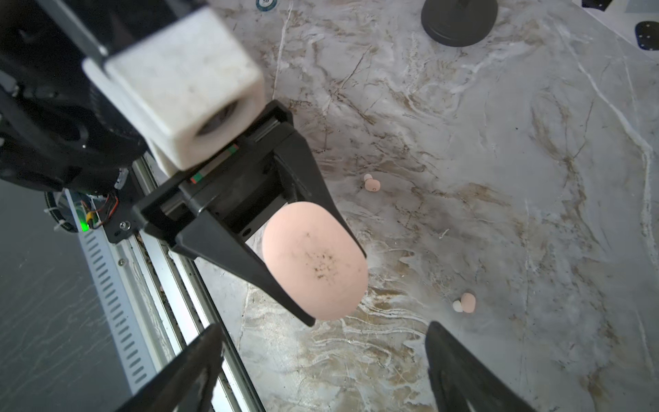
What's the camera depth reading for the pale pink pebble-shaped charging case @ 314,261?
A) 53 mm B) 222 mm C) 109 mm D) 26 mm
C
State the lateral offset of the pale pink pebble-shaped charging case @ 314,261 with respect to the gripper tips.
Left by 4 mm
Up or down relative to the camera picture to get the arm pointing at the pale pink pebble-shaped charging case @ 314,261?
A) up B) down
A
